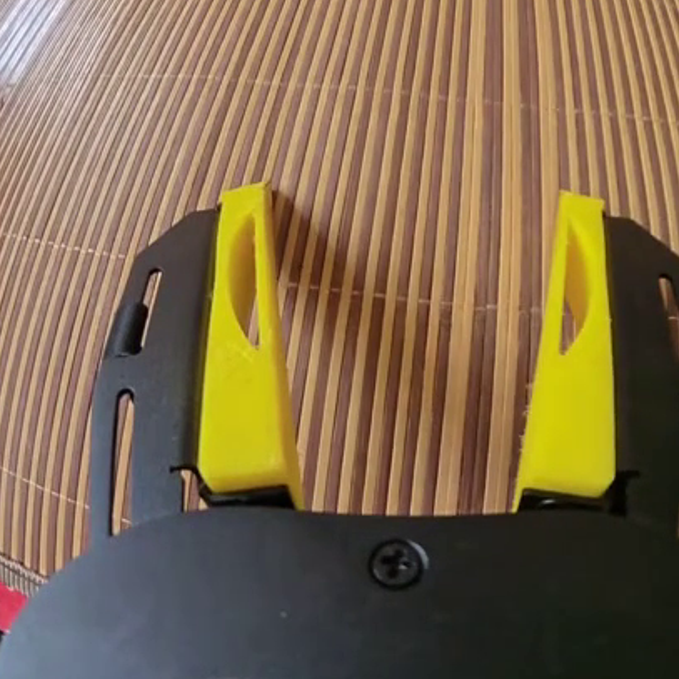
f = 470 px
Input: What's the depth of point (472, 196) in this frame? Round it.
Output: 0.17 meters
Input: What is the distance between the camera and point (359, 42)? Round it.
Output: 0.19 meters
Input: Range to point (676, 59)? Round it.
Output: 0.17 meters
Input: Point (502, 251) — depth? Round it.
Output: 0.17 meters
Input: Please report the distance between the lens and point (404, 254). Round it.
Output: 0.17 meters
